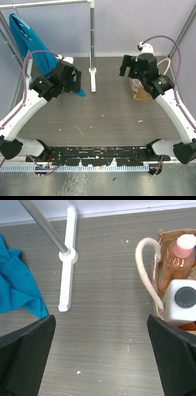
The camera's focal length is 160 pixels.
How much approach distance remains between the fingertips and the canvas bag near (170, 233)?
[A] 11.2 centimetres
[B] 23.1 centimetres
[B]
On which side, left or right, of the fingers is the canvas bag near (170, 233)?
[A] right
[B] left
[A]
